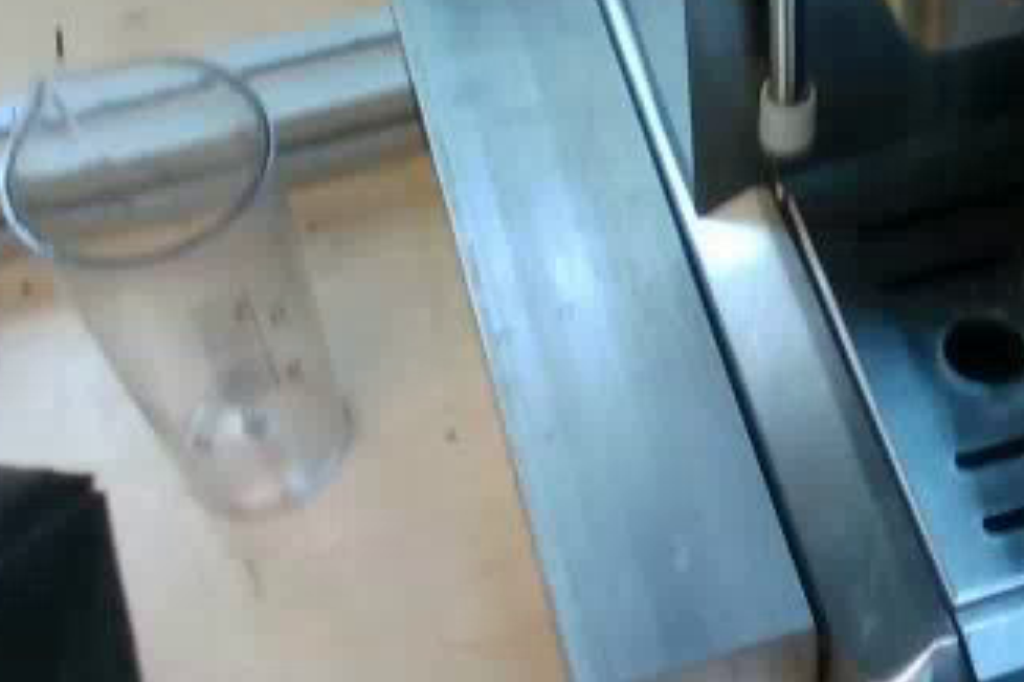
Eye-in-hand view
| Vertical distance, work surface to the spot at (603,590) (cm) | 5.2 |
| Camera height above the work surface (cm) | 42.2 |
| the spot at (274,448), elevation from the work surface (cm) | 2.7 |
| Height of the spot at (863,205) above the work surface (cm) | 5.7 |
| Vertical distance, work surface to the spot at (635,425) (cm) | 5.1 |
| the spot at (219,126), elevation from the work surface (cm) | 10.2 |
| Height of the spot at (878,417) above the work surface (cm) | 5.7 |
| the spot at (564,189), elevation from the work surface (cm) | 5.1 |
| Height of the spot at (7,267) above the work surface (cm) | 0.0 |
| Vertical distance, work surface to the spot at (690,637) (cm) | 5.2 |
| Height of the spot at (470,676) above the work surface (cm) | 0.0 |
